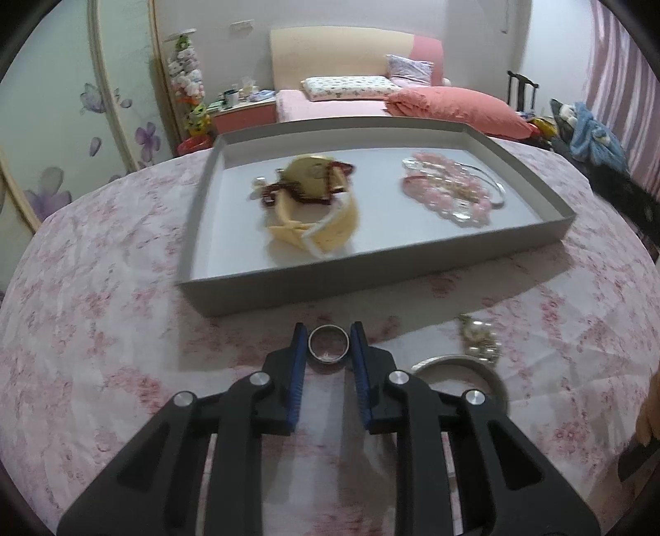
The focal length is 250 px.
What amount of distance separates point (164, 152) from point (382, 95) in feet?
5.303

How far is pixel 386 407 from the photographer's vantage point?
6.8 cm

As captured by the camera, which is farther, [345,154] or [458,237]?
[345,154]

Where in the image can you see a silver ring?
(329, 345)

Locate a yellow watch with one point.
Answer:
(318, 210)

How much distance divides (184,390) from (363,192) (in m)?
0.195

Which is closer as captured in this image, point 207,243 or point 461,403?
point 461,403

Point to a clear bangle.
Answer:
[495,186]

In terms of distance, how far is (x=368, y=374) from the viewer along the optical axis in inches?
3.18

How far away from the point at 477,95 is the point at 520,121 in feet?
0.882

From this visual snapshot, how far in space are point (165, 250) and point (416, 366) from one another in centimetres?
19.4

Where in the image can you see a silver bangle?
[468,363]

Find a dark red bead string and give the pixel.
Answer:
(289,194)

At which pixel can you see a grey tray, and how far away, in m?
[371, 280], 0.139 m

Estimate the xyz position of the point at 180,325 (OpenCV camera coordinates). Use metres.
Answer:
(-0.090, 0.034, 0.131)

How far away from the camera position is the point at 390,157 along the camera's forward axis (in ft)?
0.830

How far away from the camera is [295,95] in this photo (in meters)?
1.490

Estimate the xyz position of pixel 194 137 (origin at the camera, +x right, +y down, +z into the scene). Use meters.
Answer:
(-1.033, -1.010, 1.549)

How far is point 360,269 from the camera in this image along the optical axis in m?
0.127

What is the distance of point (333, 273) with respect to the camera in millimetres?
125

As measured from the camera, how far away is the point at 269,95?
4.895 ft

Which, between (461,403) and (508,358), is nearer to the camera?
(461,403)

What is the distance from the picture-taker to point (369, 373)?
8.1 centimetres
